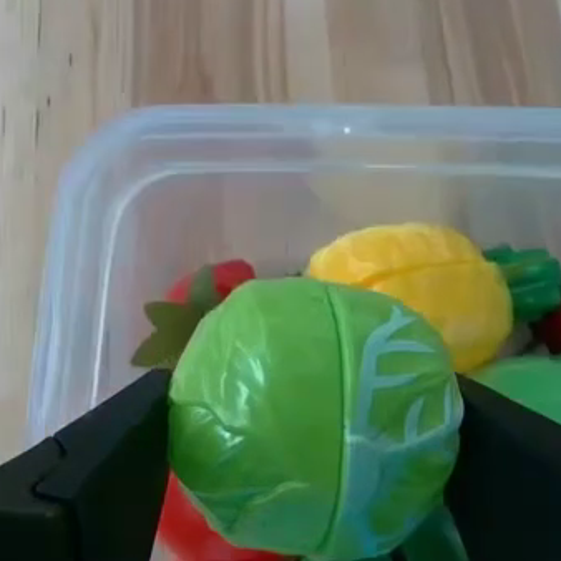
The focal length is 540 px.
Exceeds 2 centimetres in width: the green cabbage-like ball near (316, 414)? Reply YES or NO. YES.
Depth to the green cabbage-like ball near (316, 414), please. 0.078 metres.
